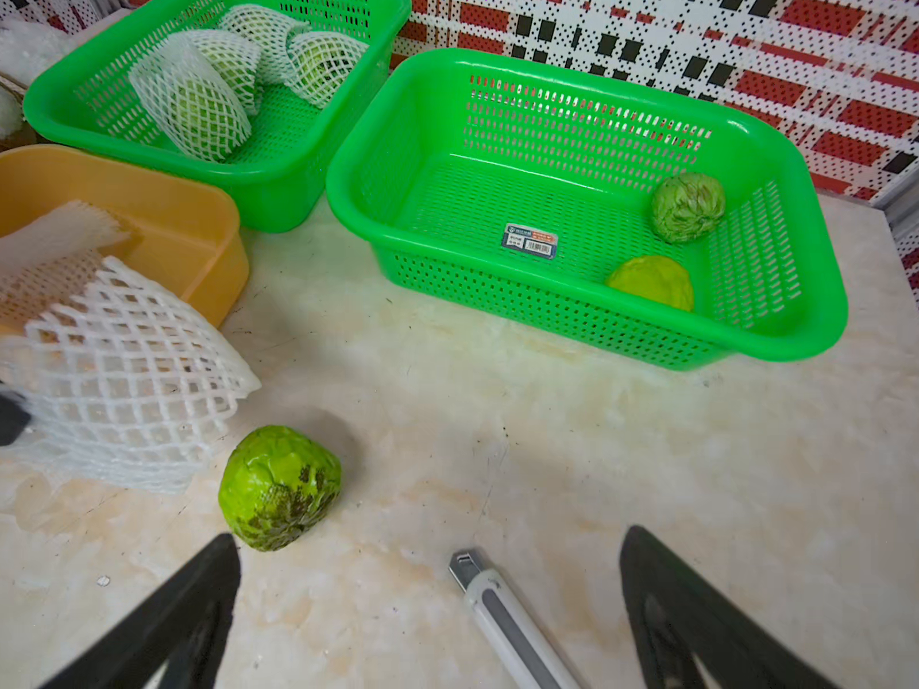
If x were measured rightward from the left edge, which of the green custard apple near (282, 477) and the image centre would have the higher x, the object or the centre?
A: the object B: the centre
B
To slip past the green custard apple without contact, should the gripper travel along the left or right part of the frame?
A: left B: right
B
